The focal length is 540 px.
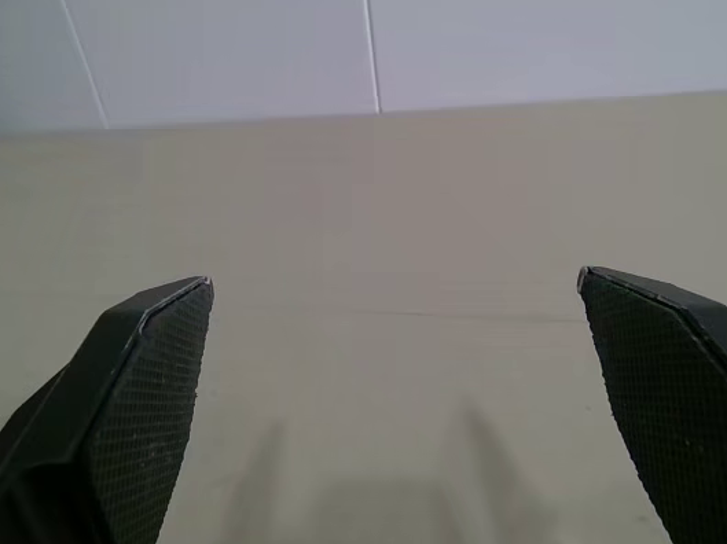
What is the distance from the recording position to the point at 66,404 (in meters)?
0.061

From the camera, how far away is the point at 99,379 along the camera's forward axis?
6.4cm

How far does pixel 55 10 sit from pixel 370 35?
40.3 cm

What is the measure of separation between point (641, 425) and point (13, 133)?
924 mm

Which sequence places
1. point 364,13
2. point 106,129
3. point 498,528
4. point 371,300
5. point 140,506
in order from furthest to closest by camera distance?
point 106,129, point 364,13, point 371,300, point 498,528, point 140,506

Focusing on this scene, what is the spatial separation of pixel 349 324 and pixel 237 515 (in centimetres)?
10.5

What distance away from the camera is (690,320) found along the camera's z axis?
2.87 inches

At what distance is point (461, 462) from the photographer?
0.195 metres

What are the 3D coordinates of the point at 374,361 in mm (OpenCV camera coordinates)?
(5, 40, 242)

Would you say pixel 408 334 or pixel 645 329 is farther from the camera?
pixel 408 334

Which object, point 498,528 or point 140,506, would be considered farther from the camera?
point 498,528

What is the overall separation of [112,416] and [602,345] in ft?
0.254

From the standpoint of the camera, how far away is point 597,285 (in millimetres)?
96

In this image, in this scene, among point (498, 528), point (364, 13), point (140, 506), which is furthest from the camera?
point (364, 13)

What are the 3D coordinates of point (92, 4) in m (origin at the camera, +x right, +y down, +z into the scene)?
(-0.327, -0.324, 0.625)

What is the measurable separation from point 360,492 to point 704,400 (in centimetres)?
14.3

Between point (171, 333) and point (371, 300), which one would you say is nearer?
point (171, 333)

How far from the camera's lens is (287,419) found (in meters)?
0.222

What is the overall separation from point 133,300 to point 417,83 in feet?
1.840

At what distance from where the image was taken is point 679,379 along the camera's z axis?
0.243ft

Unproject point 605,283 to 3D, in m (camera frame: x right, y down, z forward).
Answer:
(0.041, 0.002, 0.093)

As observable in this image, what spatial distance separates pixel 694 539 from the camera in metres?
0.072

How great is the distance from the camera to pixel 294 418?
0.222 m
